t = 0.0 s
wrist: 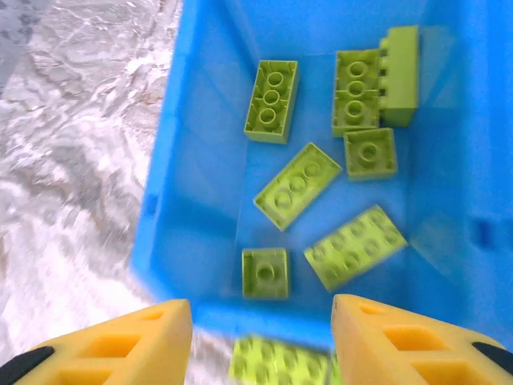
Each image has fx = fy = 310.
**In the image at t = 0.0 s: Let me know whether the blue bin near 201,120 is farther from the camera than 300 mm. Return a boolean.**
false

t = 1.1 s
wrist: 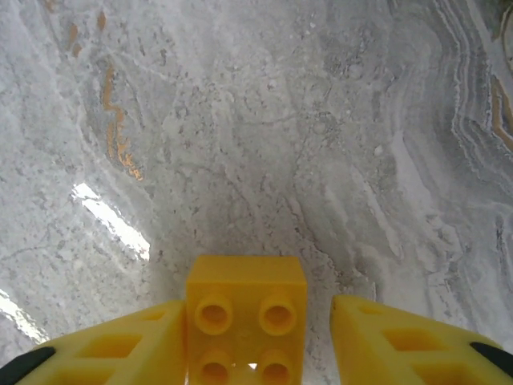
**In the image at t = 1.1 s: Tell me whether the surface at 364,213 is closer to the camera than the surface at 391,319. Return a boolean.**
false

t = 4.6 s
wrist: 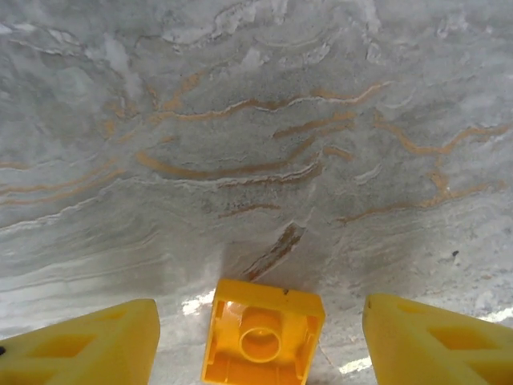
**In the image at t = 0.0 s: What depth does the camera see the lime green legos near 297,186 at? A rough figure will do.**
237 mm

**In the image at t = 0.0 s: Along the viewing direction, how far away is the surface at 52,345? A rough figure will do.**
65 mm

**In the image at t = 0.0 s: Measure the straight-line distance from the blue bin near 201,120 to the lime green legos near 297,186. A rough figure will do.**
90 mm

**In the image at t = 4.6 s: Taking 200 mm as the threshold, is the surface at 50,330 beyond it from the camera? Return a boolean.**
false

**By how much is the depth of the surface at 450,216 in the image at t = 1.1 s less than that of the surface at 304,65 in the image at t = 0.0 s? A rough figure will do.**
168 mm

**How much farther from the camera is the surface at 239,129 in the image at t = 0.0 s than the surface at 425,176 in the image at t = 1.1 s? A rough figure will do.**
153 mm

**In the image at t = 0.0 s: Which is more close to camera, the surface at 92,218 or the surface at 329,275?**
the surface at 329,275

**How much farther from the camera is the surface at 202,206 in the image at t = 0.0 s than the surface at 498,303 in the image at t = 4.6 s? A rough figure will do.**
96 mm

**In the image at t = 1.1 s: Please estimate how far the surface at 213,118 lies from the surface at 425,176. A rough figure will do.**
67 mm

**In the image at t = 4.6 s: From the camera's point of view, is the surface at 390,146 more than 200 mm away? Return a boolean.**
false

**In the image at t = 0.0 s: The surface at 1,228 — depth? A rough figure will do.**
320 mm

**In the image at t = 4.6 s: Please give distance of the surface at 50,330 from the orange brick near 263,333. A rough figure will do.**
57 mm

